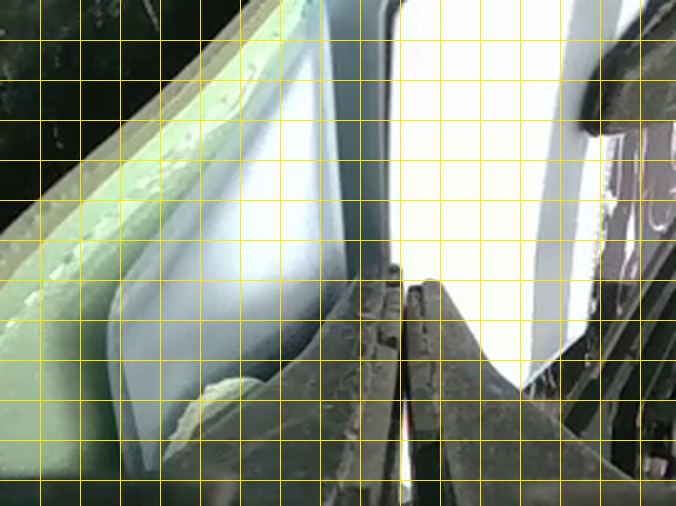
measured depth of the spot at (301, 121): 12.7 cm
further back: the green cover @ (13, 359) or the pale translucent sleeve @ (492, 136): The pale translucent sleeve
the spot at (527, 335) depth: 18.5 cm
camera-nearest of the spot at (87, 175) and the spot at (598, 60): The spot at (87, 175)
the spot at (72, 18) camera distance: 10.9 cm
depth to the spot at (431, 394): 9.9 cm
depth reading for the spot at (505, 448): 8.6 cm
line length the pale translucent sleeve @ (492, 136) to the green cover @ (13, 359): 8.2 cm
